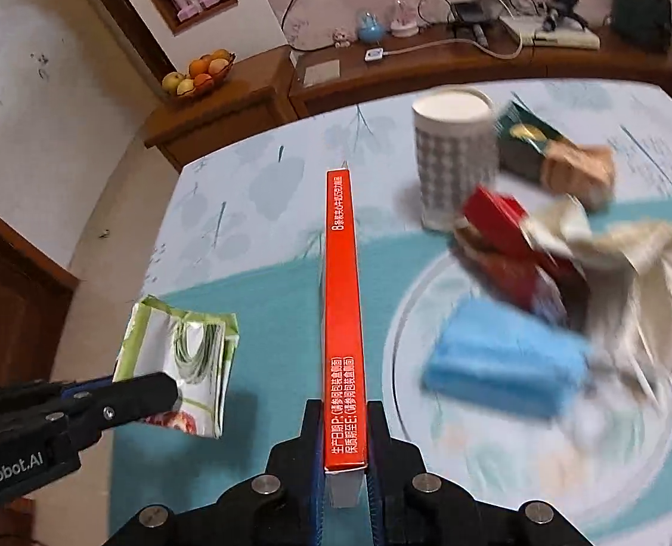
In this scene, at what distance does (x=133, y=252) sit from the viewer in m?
1.639

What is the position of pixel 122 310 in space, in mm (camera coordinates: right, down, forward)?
(-935, 136, 1412)

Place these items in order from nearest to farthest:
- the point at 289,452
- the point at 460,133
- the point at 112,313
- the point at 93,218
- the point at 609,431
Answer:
the point at 289,452 → the point at 609,431 → the point at 460,133 → the point at 112,313 → the point at 93,218

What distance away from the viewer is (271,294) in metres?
0.266

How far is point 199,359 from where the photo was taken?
0.504ft

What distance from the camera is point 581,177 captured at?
20.2cm

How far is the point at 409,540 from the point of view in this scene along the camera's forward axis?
0.185ft

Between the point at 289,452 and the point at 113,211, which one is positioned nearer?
the point at 289,452

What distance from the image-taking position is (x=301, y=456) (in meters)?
0.083

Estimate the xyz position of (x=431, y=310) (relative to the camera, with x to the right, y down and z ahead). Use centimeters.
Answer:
(5.8, 2.2, 21.7)

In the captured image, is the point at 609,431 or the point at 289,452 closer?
the point at 289,452

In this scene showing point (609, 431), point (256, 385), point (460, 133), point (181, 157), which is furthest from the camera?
point (181, 157)

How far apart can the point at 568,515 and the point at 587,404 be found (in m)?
0.061

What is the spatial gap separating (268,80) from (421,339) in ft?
3.544

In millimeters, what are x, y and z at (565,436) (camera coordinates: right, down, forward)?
(120, 81, 150)

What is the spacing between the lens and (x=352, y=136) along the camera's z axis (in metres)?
0.351

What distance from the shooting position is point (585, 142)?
0.855 ft

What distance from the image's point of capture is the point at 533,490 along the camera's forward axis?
14.0 cm

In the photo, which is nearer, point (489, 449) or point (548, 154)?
point (489, 449)

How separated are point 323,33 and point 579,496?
1.579 m

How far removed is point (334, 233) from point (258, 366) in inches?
4.69

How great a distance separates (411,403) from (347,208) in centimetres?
10.9

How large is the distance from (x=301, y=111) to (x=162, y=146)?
1.559ft
